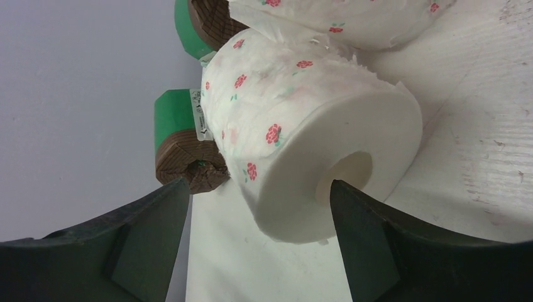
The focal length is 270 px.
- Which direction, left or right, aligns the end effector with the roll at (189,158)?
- Left
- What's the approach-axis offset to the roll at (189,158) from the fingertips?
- 0.134 m
